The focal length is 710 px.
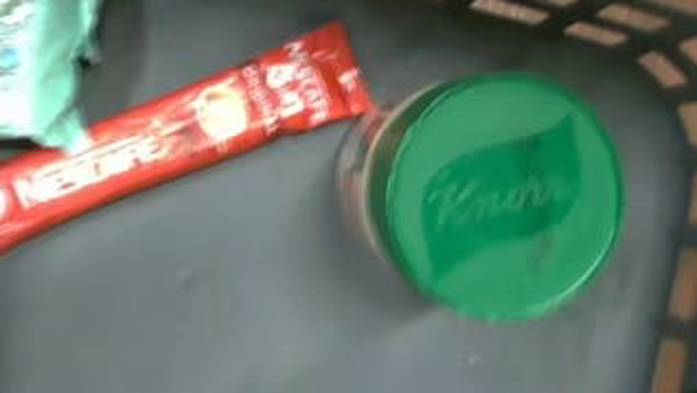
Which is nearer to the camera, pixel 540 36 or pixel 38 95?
pixel 38 95

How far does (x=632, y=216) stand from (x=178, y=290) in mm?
172

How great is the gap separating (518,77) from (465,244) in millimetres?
44

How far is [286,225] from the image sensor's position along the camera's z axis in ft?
0.85

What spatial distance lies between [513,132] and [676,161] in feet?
0.38

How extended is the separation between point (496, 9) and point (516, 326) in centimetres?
11.9

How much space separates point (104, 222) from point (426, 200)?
0.417 feet

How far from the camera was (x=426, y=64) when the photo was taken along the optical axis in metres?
0.26

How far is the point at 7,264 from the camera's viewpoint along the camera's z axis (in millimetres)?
246

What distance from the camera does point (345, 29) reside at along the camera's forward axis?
0.25 meters

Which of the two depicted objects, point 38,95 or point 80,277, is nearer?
point 38,95

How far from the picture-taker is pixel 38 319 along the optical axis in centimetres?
24.9

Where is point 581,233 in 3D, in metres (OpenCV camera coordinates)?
(0.061, 0.010, 0.185)

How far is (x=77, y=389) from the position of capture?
253mm

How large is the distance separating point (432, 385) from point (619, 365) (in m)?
0.07

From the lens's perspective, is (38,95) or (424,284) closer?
(424,284)

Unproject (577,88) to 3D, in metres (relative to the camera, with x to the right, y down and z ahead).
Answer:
(0.086, -0.040, 0.264)

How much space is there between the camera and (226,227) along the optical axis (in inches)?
10.12

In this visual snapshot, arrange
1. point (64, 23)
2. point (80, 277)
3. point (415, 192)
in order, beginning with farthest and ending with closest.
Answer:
point (80, 277) → point (64, 23) → point (415, 192)

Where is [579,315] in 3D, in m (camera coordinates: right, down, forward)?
(0.089, 0.046, 0.277)

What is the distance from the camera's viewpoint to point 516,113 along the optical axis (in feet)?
0.59

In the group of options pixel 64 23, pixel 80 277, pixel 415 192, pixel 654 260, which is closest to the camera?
pixel 415 192

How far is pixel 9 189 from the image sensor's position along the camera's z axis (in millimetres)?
233
